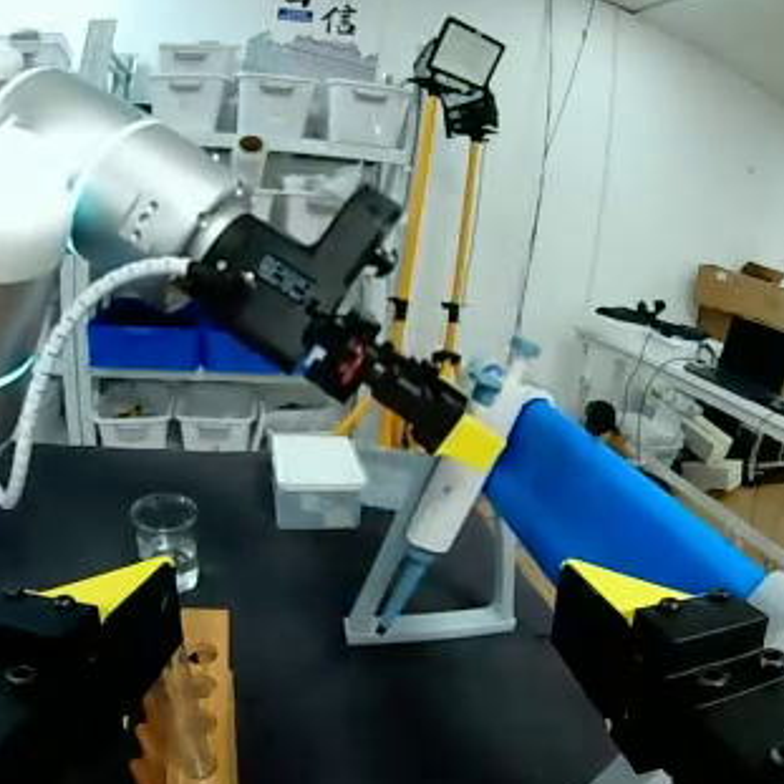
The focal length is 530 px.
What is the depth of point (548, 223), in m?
2.555
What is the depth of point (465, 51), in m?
1.511
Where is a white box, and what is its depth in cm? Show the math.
Position in the image: (318, 472)
Opposite edges: (276, 481), (364, 481)
Size in pixels = 364 − 276 = 88 px
True size ≈ 10.2 cm
Depth = focal length × true size ÷ size in pixels = 530 × 10.2 ÷ 88 = 61.4 cm
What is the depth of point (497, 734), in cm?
34.5
